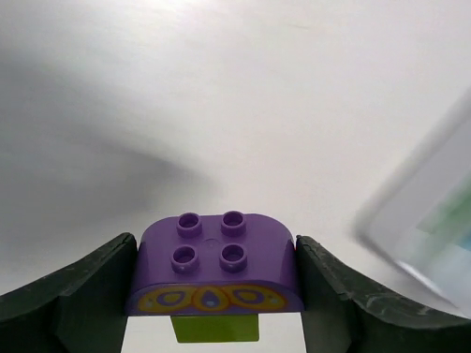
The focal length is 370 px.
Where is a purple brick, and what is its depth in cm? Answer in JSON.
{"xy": [215, 259], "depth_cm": 12.2}
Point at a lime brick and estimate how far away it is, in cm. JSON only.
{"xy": [215, 328], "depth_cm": 13.6}
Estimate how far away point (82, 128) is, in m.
0.17
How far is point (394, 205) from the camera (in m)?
0.29
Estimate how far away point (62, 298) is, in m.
0.08
